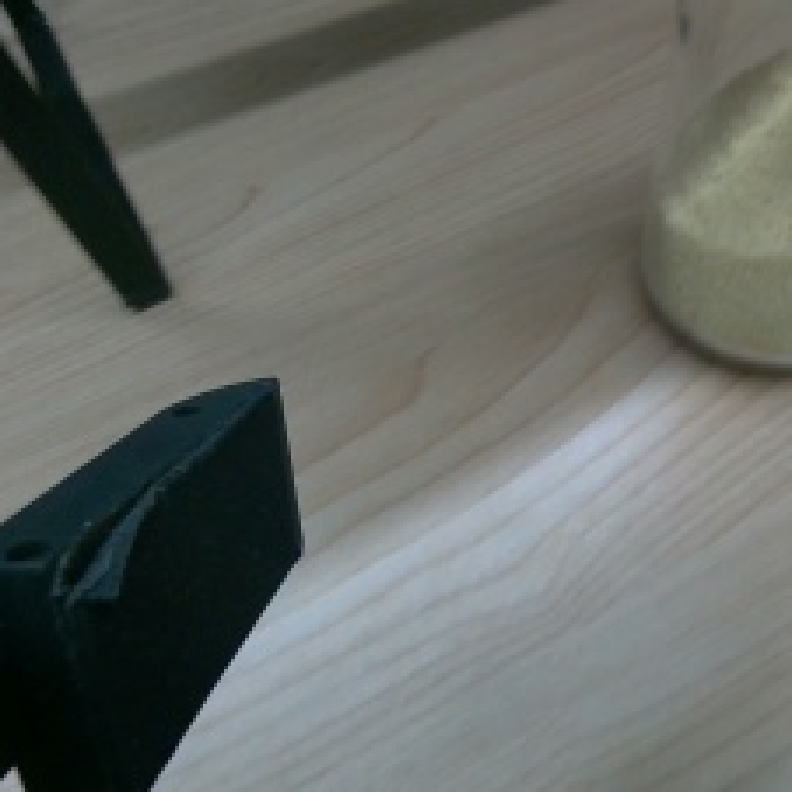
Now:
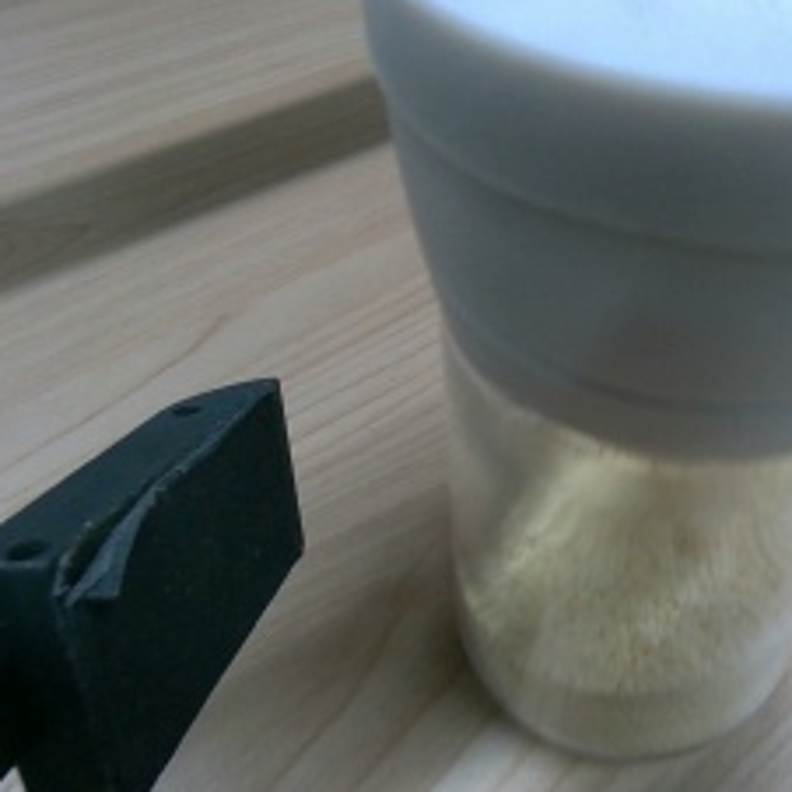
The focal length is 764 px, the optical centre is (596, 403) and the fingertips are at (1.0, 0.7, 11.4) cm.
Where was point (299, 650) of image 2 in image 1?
[514, 316]
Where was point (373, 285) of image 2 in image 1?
[552, 96]
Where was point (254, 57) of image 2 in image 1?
out of view
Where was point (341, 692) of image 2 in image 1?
[553, 338]
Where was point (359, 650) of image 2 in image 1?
[563, 315]
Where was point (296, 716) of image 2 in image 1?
[518, 353]
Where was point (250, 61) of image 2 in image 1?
out of view
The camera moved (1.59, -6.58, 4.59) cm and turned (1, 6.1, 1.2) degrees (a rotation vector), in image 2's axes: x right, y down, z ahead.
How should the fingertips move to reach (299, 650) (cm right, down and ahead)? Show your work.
Match in image 1: (514, 316)
Lens distortion: small
Corrected for the turn = (514, 316) rotated by (-1, -6.1, -1.2) degrees = (429, 331)
Disparity in y = 331 - 650 = -319 px
Pixels from centre = 331 - 403 = -72 px
Depth = (focal length * move down - pixels from centre * move ahead) / disparity = (764 * (-6.58) - (-72) * 4.59) / (-319) = (-5027.12 - (-330.48)) / (-319) = -4696.64 / (-319) = 14.7 cm
Right of the camera = (x - centre x) * depth / focal length = (299 - 596) * 14.7 / 764 = -5.7 cm
Down from the camera = (y - centre y) * depth / focal length = (650 - 403) * 14.7 / 764 = 4.8 cm
From the fingertips = (right, down, depth) - fingertips = (-5.7, 4.8, 14.7) - (1.0, 0.7, 11.4) = (-6.7, 4.1, 3.3) cm
Would the fingertips close on that exact spot? no
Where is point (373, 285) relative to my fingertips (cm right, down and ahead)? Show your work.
Match in image 1: (552, 96)
Lens distortion: small
Corrected for the turn = (552, 96) rotated by (-1, -6.1, -1.2) degrees = (464, 110)
Disparity in y = 110 - 285 = -175 px
Pixels from centre = 110 - 403 = -293 px
Depth = (focal length * move down - pixels from centre * move ahead) / disparity = (764 * (-6.58) - (-293) * 4.59) / (-175) = (-5027.12 - (-1344.87)) / (-175) = -3682.25 / (-175) = 21.0 cm
Right of the camera = (x - centre x) * depth / focal length = (373 - 596) * 21.0 / 764 = -6.1 cm
Down from the camera = (y - centre y) * depth / focal length = (285 - 403) * 21.0 / 764 = -3.2 cm
From the fingertips = (right, down, depth) - fingertips = (-6.1, -3.2, 21.0) - (1.0, 0.7, 11.4) = (-7.1, -3.9, 9.6) cm
Would the fingertips close on that exact spot? no
